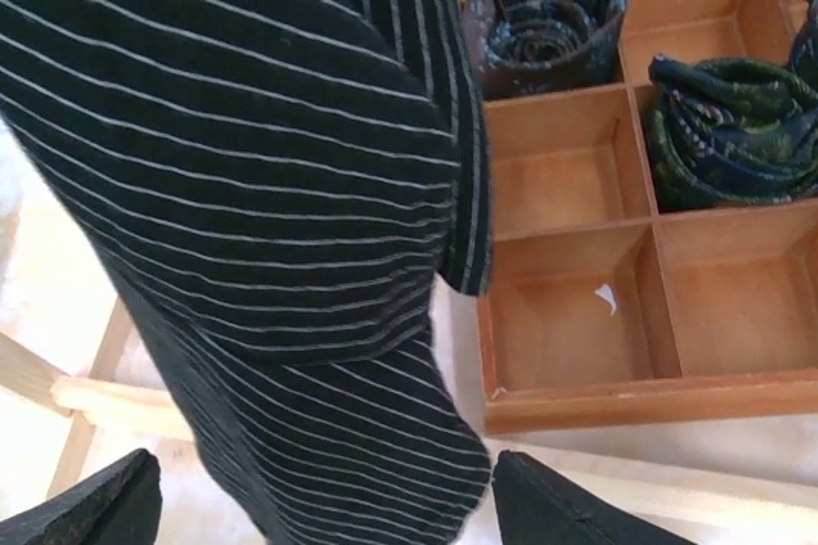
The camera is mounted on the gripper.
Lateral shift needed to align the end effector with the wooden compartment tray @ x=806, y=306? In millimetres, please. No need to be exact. 236 mm right
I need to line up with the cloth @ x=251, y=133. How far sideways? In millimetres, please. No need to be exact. 11 mm left
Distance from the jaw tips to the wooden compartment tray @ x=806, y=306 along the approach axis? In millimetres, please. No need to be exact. approximately 159 mm
